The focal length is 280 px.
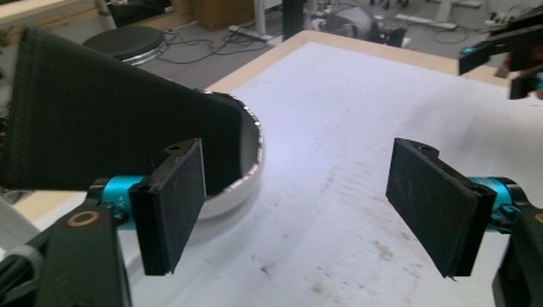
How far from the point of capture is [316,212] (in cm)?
30.6

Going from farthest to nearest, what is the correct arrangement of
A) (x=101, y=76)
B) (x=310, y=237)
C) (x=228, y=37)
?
(x=228, y=37), (x=310, y=237), (x=101, y=76)

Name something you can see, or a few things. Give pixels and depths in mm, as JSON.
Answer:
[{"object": "black fabric", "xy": [114, 120], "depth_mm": 179}]

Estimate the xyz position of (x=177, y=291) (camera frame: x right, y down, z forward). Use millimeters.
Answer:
(-86, 125, 251)

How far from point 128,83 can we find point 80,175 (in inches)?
2.63

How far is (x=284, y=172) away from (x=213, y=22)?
2.484 meters

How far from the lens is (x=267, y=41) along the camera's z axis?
220.1 centimetres

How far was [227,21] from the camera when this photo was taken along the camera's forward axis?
251.7cm

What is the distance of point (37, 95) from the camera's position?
0.473 feet

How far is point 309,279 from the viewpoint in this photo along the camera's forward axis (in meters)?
0.254

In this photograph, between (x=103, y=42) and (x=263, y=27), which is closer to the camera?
(x=103, y=42)

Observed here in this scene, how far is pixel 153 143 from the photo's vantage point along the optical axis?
20.4cm

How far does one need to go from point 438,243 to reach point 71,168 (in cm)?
18.3

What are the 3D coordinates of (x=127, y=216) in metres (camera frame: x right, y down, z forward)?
(-0.040, 0.018, 0.077)

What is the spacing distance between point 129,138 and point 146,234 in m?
0.137

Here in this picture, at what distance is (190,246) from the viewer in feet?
0.929

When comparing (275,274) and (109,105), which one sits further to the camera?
(275,274)

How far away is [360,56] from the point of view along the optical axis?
1.912 ft
